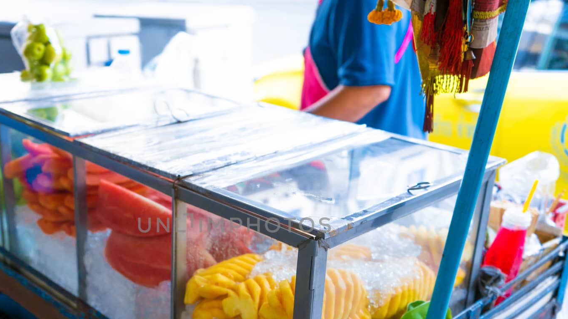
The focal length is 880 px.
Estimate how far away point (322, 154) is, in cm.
151.5
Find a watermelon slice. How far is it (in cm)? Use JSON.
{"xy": [130, 211], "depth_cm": 149.8}
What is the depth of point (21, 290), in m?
1.796
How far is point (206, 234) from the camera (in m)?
1.417
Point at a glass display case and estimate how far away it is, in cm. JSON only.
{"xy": [231, 230], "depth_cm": 139.9}
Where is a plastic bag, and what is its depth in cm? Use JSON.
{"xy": [41, 52], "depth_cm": 199.1}
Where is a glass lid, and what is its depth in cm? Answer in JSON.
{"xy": [336, 180], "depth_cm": 144.3}
